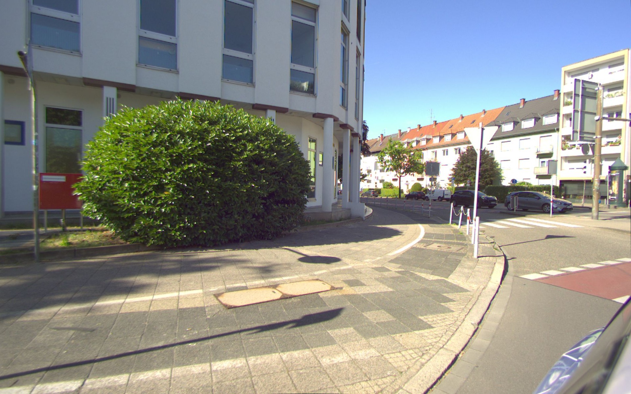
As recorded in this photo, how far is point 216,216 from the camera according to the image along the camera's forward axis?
7030 millimetres

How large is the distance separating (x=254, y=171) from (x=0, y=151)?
7.22 m

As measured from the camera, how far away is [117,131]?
6.94m

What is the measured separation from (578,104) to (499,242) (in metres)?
11.8

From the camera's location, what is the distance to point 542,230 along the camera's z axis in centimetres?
1229

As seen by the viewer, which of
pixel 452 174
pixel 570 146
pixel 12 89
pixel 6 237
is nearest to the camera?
pixel 6 237

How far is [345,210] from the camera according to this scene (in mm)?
13861

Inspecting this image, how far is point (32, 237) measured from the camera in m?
6.22

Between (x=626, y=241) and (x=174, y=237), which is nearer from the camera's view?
(x=174, y=237)

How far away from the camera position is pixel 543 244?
9.32 meters

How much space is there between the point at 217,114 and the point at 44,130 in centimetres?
584

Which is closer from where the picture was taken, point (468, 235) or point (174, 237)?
point (174, 237)

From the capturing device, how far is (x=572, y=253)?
804cm

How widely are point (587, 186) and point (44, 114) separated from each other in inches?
2344

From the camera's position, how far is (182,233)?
665 centimetres

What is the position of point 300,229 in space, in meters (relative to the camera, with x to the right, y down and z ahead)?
(-0.33, 1.07, 9.86)

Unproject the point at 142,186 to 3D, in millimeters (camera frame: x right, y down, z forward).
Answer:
(-3273, -128, 6336)

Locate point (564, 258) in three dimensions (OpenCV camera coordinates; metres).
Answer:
(5.82, 1.44, 7.49)

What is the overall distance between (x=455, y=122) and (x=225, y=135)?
70.6 meters

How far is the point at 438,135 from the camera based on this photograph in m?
68.0

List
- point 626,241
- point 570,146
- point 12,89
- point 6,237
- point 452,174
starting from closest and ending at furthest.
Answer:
point 6,237, point 12,89, point 626,241, point 570,146, point 452,174

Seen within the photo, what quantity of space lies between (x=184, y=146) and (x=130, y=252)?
2194 millimetres

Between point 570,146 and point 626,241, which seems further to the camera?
point 570,146
